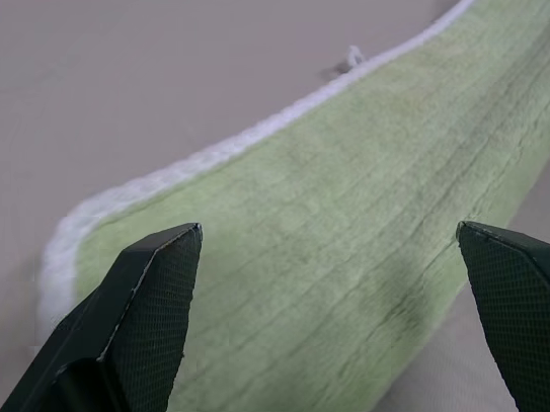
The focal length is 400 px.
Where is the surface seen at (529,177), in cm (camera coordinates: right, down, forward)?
(11.3, -1.3, 17.1)

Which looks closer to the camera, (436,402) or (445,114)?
(436,402)

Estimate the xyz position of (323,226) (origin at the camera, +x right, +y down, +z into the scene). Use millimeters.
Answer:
(16, 7, 134)

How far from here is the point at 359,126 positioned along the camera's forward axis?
0.172 m

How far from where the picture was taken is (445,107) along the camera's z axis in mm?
179

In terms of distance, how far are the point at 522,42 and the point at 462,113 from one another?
0.081 metres

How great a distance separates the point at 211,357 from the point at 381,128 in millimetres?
116

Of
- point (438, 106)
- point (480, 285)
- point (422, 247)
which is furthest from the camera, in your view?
point (438, 106)

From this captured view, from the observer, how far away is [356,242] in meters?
0.130

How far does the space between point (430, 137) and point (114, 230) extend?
0.421 ft

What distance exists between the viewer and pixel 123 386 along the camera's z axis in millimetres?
62

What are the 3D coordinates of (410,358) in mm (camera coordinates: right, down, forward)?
(41, 46, 119)

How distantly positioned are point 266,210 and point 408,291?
53 millimetres

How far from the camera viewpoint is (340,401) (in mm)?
109

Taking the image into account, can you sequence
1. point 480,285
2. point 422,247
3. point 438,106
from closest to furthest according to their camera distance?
1. point 480,285
2. point 422,247
3. point 438,106

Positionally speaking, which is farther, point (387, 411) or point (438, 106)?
point (438, 106)

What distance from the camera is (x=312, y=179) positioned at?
14.8 centimetres

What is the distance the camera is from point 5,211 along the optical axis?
6.69 inches

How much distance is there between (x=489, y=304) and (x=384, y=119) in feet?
0.347

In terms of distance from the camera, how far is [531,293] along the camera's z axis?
0.070 metres

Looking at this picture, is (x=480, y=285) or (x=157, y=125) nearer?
(x=480, y=285)

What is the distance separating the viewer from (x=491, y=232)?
0.089 m

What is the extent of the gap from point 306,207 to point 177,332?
0.068 meters
